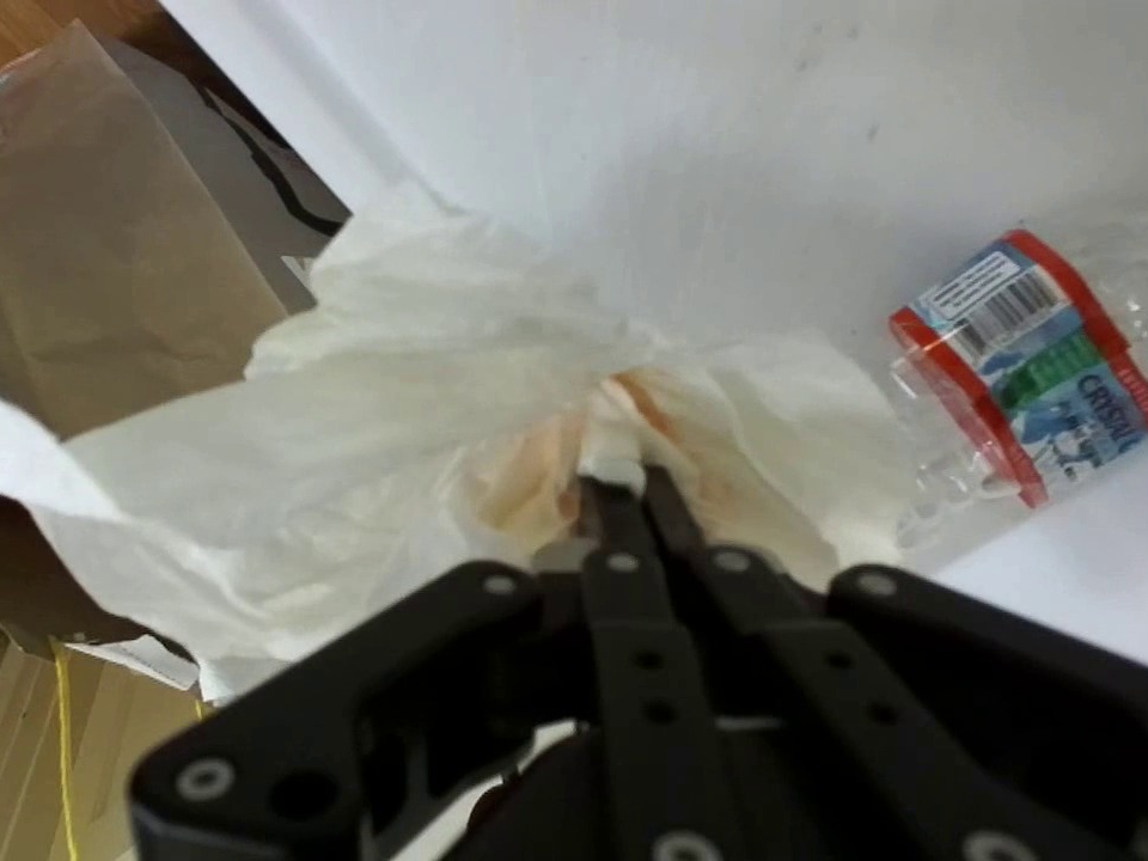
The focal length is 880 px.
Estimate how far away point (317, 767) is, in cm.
8.8
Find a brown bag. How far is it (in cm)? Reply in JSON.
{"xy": [44, 258], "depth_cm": 42.6}
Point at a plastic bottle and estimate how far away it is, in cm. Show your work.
Location: (1060, 342)
Endpoints: (1017, 229), (1097, 472)
Size in the image = √((1097 − 1017)² + (472 − 229)²) = 256 px
Physical size ≈ 7.1 cm
Depth = focal length × physical size ÷ size in the image = 880 × 7.1 ÷ 256 = 24.4 cm
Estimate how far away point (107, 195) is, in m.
0.452
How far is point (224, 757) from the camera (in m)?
0.088
